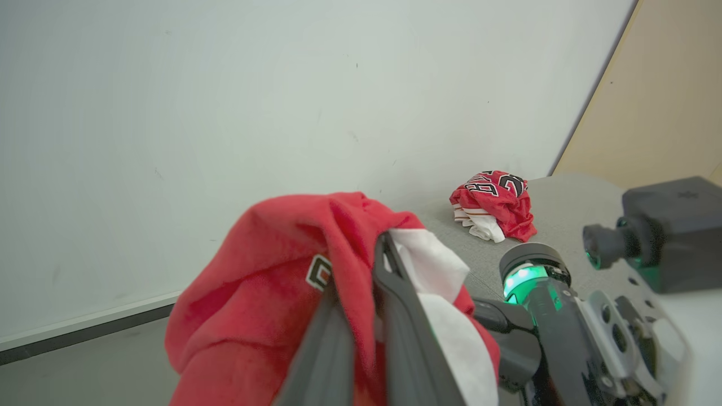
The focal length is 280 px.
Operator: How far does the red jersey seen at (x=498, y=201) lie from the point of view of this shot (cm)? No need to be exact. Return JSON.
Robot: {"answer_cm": 50}
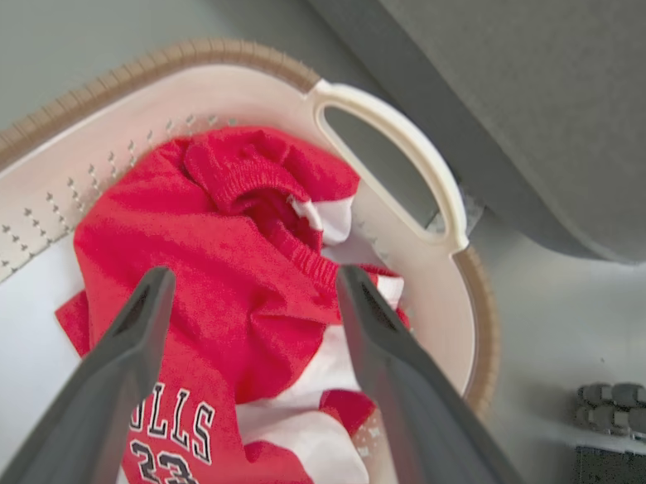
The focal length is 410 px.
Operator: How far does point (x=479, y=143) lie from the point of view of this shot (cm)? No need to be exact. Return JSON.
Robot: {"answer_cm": 36}
